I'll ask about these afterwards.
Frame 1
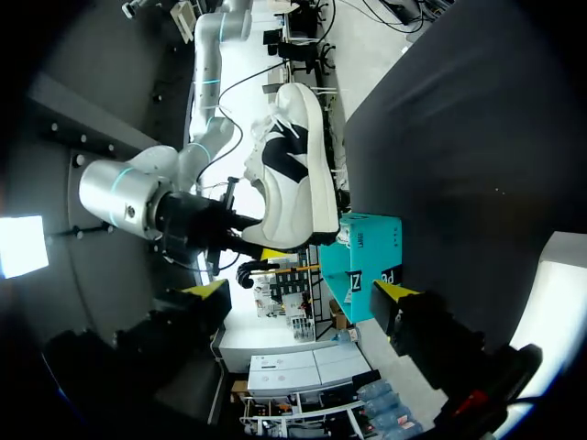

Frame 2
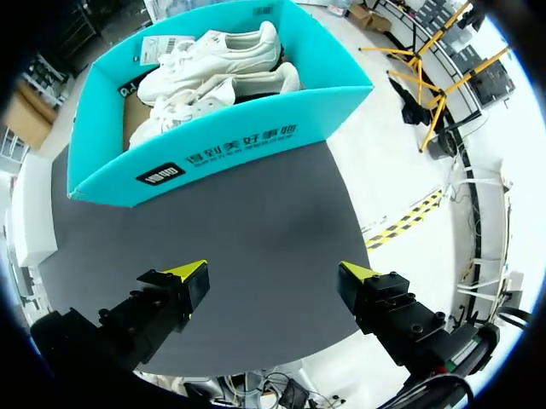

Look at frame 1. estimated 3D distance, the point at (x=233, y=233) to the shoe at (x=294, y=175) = 0.11 m.
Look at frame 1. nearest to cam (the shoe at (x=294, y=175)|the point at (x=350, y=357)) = The shoe at (x=294, y=175).
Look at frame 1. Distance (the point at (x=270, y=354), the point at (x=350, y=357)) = 1.38 m.
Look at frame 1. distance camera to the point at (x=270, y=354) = 2.78 m.
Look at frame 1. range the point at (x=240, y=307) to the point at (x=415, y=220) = 3.82 m.
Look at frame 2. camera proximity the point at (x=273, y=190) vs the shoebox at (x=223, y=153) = The shoebox at (x=223, y=153).
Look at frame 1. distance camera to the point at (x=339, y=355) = 2.53 m.
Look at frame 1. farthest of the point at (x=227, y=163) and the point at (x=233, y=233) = The point at (x=227, y=163).
